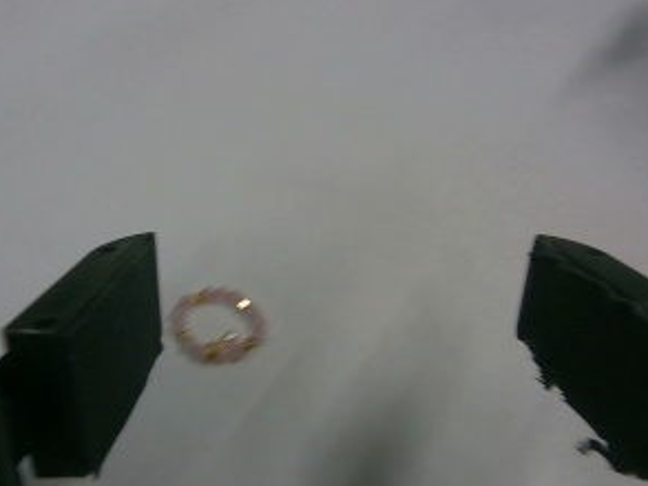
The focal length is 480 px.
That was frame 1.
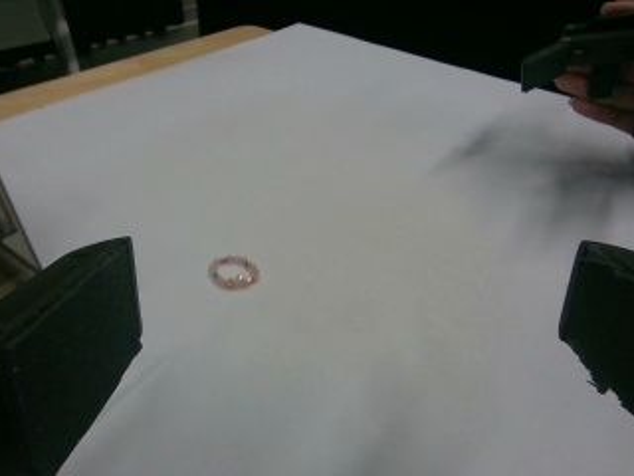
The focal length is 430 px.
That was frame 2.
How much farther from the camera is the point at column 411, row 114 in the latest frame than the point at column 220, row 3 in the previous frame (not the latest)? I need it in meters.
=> 0.170
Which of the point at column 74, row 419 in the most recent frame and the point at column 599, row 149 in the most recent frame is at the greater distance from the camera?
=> point at column 599, row 149 in the most recent frame
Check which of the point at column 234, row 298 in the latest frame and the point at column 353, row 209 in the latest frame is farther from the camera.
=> point at column 353, row 209 in the latest frame
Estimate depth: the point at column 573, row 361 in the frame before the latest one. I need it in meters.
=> 0.086
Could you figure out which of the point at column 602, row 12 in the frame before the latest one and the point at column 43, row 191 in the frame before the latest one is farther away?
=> point at column 602, row 12 in the frame before the latest one
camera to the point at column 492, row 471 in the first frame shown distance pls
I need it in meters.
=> 0.130
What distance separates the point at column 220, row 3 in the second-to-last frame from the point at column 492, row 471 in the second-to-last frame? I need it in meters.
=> 0.256
